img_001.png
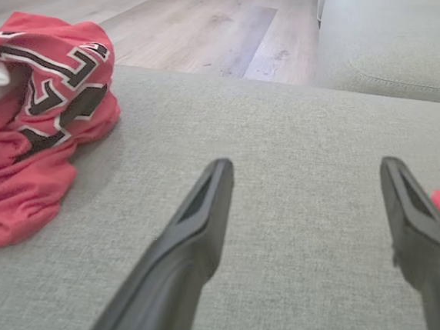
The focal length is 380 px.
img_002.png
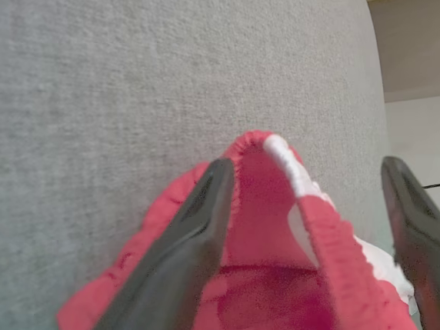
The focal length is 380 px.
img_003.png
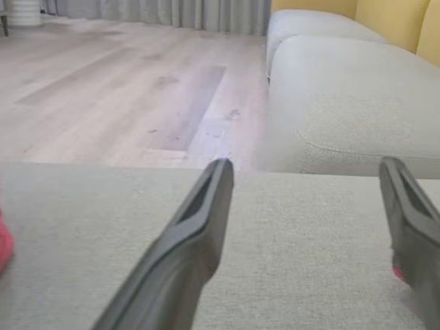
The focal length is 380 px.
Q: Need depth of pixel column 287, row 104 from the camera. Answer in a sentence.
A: It's about 77.6 centimeters away.
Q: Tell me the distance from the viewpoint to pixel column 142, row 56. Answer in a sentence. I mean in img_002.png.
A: That's 15.5 centimeters.
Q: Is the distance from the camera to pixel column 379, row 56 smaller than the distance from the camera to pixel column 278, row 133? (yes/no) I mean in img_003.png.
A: No
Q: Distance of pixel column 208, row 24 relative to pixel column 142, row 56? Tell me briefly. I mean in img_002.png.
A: Looks like 4.6 centimeters.
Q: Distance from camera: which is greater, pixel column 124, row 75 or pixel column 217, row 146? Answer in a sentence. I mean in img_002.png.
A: I'd go with pixel column 217, row 146.
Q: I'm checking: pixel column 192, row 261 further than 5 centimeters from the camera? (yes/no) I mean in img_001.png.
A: Yes
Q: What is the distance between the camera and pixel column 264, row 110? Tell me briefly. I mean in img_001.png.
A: Roughly 36.4 centimeters.
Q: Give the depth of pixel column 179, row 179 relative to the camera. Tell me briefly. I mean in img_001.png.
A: 27.5 centimeters from the camera.
